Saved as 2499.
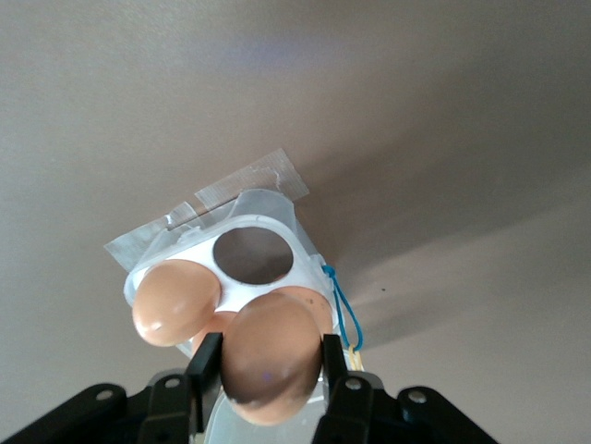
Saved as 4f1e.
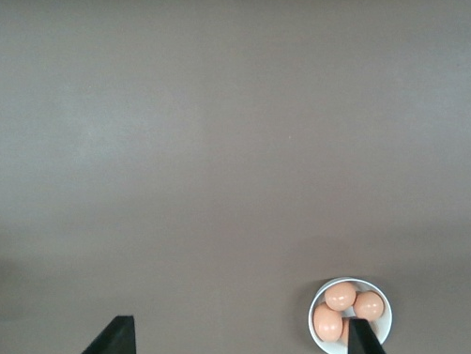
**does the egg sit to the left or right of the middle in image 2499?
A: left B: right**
A

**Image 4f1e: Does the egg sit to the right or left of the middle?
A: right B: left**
A

